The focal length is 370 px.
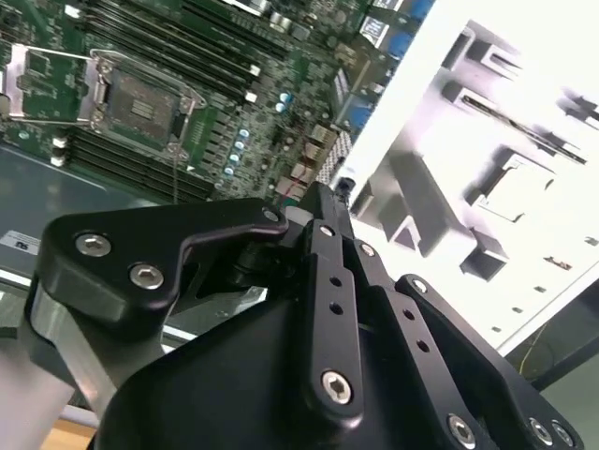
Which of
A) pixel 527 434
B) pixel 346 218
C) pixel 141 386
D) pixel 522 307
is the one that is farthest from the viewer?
pixel 522 307

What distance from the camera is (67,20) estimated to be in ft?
0.978

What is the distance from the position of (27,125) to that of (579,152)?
513mm

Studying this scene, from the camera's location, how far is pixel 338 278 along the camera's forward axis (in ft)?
0.306

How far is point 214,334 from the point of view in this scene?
0.072 meters

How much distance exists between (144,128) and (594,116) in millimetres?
398

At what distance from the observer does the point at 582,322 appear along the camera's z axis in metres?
1.583

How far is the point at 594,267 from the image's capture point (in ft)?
1.410

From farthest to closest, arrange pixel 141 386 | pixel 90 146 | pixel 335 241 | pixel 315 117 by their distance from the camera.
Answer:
pixel 90 146, pixel 315 117, pixel 335 241, pixel 141 386

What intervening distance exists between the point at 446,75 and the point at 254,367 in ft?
1.077

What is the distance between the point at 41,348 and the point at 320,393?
6.1cm

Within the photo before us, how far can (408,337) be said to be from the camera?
0.084 metres

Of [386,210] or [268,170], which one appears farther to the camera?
[386,210]

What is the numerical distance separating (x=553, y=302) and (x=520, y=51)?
1.046ft

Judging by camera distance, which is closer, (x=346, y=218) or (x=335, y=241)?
(x=335, y=241)

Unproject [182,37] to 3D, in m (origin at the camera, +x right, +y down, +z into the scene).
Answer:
(-0.095, -0.152, 0.301)

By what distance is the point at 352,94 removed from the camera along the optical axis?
21.5cm

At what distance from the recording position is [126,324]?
0.066 meters

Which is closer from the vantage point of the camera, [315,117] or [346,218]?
[346,218]

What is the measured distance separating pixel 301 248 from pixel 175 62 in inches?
10.52

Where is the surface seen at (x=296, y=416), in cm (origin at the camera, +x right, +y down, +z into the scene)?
(0.0, 3.2, 6.0)

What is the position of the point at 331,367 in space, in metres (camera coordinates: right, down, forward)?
(0.006, 0.026, 0.066)

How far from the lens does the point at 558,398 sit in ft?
5.764
